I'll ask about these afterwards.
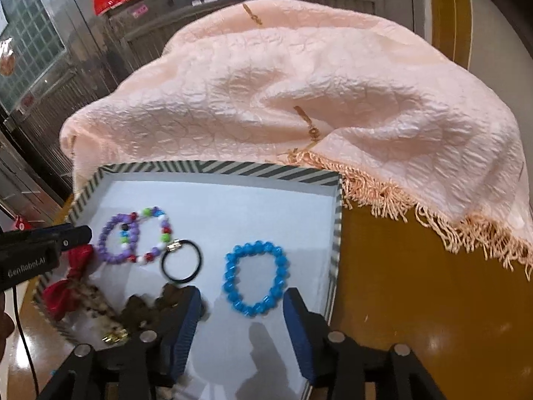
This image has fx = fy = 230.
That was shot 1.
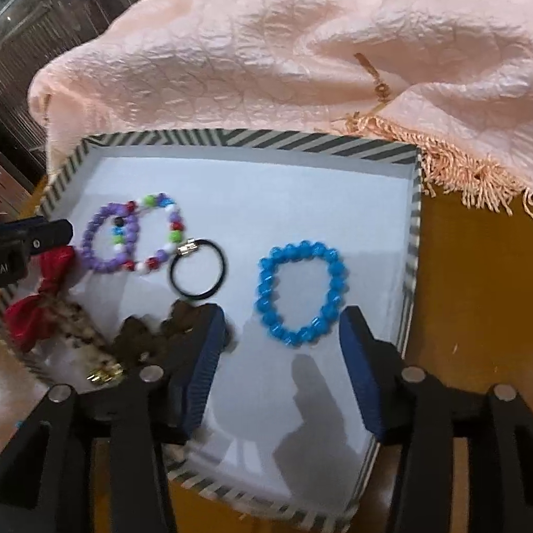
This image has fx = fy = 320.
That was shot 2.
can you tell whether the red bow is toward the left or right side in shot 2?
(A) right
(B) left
(B)

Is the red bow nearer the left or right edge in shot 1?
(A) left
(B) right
(A)

